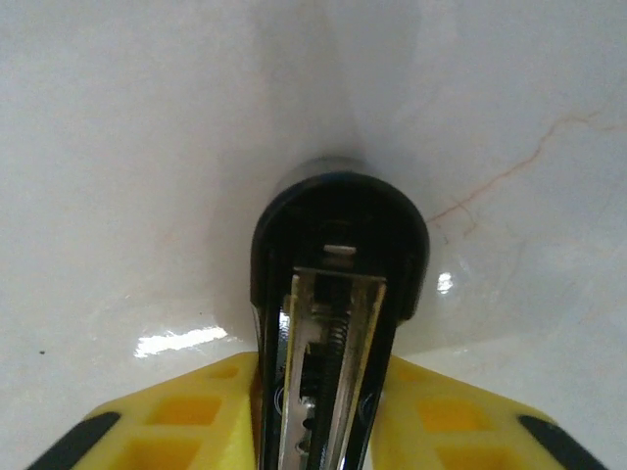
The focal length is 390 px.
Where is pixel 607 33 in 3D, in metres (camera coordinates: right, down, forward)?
(0.051, -0.034, 0.065)

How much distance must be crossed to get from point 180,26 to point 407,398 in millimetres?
78

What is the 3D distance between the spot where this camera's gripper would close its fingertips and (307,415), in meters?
0.02

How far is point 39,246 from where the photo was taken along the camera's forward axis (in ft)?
0.29

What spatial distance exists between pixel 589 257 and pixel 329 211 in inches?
2.37

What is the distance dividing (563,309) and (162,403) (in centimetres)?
8.9

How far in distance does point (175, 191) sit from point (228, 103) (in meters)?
0.02

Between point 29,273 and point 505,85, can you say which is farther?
point 29,273

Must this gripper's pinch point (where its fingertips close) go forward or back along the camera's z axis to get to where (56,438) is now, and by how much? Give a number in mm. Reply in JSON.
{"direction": "forward", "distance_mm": 21}

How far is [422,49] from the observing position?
2.65 inches

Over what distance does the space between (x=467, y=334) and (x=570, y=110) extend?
53mm

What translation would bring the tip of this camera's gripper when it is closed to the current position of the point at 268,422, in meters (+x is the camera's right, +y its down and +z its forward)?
(-0.010, 0.005, -0.015)

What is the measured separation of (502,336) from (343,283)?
0.05m

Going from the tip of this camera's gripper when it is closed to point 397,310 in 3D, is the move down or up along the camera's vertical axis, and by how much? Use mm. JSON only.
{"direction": "up", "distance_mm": 20}

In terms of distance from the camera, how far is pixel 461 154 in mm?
75

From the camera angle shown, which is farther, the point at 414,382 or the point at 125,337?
the point at 125,337

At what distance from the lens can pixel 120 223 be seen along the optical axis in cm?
8.4

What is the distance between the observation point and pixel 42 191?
81mm

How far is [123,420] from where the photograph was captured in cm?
6.2

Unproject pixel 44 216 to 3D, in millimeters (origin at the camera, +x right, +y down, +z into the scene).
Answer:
(-59, -4, 84)

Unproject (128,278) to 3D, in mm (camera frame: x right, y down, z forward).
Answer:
(-43, 10, 90)

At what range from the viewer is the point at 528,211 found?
0.08 meters

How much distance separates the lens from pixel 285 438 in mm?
79

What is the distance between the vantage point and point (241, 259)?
0.284ft
